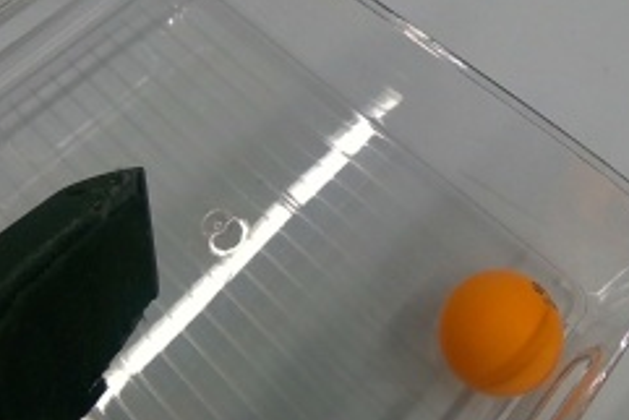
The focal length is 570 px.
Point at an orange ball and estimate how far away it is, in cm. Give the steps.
Pixel: (502, 327)
Edges: (457, 288), (545, 377)
Span in pixels = √((545 − 457)² + (377 − 288)²) = 125 px
Actual span ≈ 3.7 cm
Distance = focal length × actual span ÷ span in pixels = 570 × 3.7 ÷ 125 = 16.9 cm
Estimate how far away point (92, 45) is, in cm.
27.2
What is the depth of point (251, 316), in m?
0.22
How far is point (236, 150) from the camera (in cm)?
24.8
